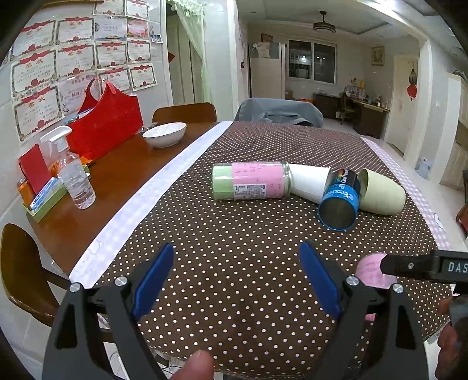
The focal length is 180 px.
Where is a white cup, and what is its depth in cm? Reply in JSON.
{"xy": [309, 183], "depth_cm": 28.8}
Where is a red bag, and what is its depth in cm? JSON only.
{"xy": [107, 122], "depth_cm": 60.9}
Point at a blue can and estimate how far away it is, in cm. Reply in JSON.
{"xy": [339, 201], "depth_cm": 23.5}
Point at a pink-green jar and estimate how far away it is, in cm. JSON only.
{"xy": [251, 181], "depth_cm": 29.3}
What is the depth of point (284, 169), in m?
0.295
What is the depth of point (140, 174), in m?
0.437
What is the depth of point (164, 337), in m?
0.142
